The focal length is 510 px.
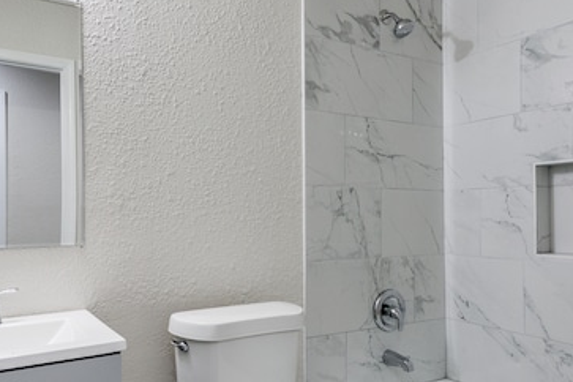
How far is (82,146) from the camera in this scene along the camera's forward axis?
62.6 inches

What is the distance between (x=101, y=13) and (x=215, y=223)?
786mm

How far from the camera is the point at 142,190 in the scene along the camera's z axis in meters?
1.68

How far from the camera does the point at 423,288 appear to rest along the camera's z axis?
7.48 ft

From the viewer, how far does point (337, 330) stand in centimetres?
204

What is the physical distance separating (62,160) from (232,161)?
58cm

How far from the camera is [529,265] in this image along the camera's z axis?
202cm

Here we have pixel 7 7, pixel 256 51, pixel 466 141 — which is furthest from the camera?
pixel 466 141

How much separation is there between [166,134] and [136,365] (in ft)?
2.56

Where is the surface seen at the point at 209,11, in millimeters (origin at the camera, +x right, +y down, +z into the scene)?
(-281, -643, 1852)

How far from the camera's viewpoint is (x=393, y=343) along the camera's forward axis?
85.7 inches

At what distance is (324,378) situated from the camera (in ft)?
6.53

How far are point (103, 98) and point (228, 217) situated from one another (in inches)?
23.0

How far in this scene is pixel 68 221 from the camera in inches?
61.3

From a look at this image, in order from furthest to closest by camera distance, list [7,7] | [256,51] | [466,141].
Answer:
[466,141]
[256,51]
[7,7]

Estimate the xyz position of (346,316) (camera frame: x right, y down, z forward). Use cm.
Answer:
(24, 52, 207)

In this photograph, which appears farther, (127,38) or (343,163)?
(343,163)

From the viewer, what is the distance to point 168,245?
5.64 ft

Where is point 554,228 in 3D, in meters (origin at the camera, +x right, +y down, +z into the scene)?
(1.06, 0.15, 2.04)

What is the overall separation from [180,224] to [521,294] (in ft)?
4.51

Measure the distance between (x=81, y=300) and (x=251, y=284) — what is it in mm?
605

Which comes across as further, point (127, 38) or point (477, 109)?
point (477, 109)
